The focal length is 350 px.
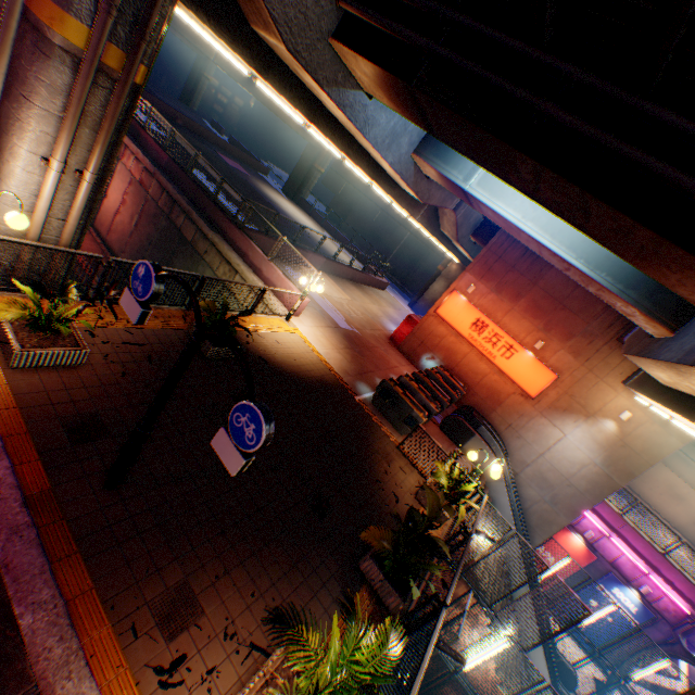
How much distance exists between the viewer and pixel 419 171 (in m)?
13.5

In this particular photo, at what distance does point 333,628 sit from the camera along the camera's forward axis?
475 cm

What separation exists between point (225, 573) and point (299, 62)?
1001 cm

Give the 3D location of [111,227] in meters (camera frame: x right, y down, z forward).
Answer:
(-14.45, -7.34, 21.27)

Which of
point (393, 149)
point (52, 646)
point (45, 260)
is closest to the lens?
point (52, 646)

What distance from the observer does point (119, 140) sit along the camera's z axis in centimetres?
766

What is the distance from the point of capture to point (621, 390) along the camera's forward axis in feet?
51.5

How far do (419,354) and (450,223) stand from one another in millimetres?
7736

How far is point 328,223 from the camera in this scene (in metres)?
39.6

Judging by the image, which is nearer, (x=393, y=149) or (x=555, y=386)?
(x=393, y=149)

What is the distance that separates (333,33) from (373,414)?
10566mm

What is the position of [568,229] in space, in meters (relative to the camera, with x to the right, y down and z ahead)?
(6.45, -3.44, 10.14)

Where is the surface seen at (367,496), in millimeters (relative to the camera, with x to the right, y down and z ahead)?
(514, 3817, 8883)

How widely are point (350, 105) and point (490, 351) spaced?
13.4m

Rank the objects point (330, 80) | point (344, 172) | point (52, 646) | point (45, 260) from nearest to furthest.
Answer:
point (52, 646)
point (45, 260)
point (330, 80)
point (344, 172)

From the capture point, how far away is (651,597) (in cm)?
1861

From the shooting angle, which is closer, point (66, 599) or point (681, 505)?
point (66, 599)

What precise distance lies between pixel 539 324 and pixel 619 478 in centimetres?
780

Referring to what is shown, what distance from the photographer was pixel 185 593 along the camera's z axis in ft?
16.0

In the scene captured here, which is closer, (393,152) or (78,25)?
(78,25)

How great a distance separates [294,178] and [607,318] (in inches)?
1421

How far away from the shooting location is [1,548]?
13.3ft

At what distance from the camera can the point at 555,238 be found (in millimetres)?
10305
